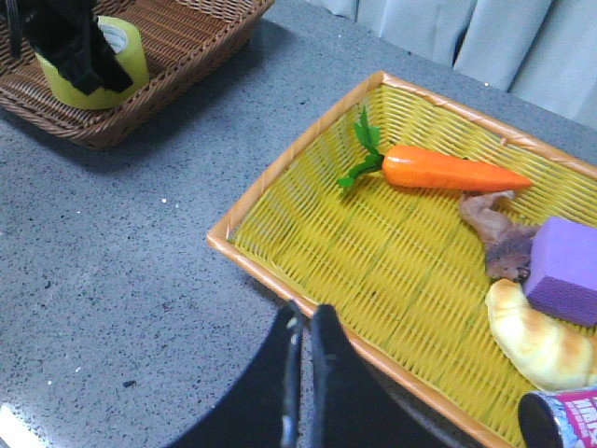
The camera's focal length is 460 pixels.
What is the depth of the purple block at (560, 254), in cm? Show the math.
Physical size ≈ 8.2 cm
Opposite edges: (560, 217), (560, 316)
Size in the image = 316 - 217 = 99 px
Distance from the camera = focal length · physical size / size in the image = 460 · 8.2 / 99 = 38.1 cm
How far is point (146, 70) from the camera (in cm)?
52.7
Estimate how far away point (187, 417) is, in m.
0.34
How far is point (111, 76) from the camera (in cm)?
47.0
